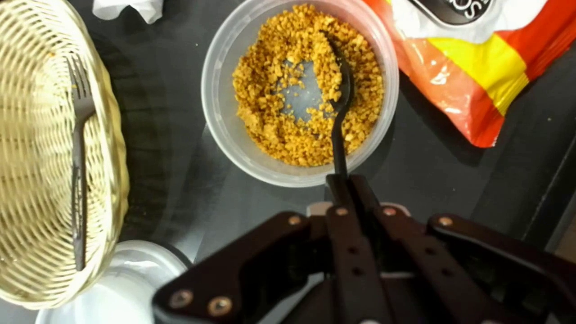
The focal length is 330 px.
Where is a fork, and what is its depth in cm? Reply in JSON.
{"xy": [81, 93], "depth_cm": 27.5}
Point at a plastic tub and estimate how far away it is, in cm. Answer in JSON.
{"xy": [236, 34], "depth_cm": 21.0}
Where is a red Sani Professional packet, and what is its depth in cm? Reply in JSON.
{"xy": [470, 77], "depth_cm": 16.8}
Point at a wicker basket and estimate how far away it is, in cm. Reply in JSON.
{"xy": [42, 28], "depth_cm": 26.7}
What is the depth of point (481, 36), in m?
0.17
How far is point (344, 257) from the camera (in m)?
0.09
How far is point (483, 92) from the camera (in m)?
0.17
